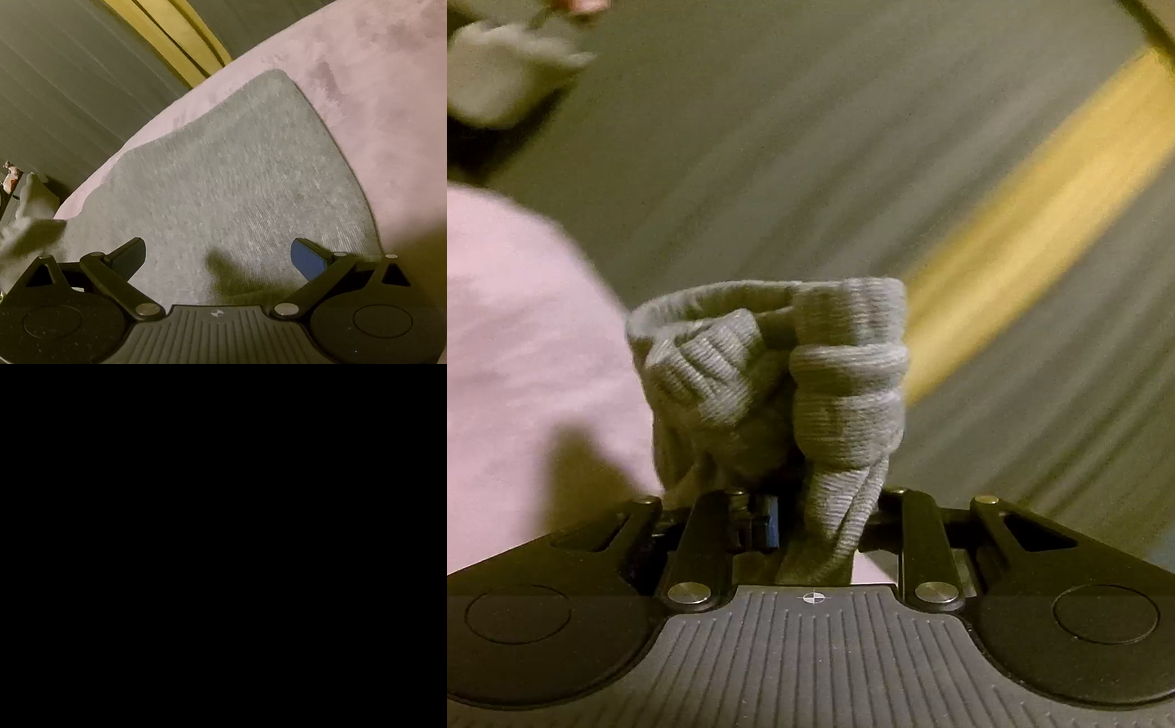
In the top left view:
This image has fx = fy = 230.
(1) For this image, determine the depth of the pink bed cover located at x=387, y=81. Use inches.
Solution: Around 7 in
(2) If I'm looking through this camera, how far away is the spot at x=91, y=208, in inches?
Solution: Around 15 in
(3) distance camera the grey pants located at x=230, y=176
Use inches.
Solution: Around 9 in
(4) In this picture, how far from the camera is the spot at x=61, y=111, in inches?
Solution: Around 42 in
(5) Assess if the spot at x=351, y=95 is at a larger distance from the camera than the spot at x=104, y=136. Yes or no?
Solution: No
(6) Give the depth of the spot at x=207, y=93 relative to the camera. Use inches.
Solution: Around 16 in
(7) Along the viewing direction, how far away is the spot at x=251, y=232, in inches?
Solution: Around 7 in
